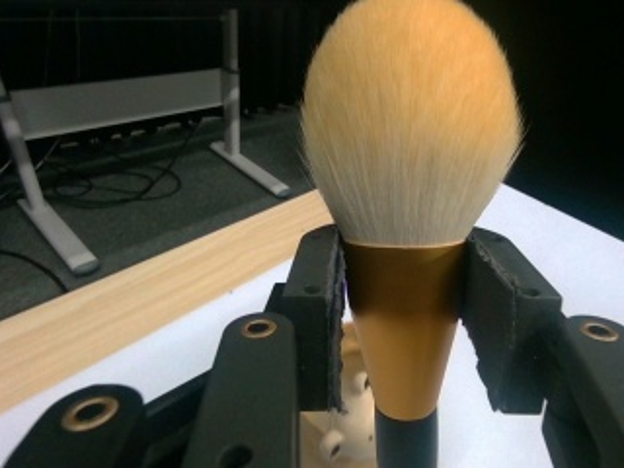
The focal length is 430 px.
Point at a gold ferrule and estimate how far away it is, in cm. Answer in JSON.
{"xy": [402, 279], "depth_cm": 8.7}
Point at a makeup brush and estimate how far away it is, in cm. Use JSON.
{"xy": [412, 116], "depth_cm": 7.5}
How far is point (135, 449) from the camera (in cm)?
5.3
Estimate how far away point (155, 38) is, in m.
1.633
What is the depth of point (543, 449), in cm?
28.1
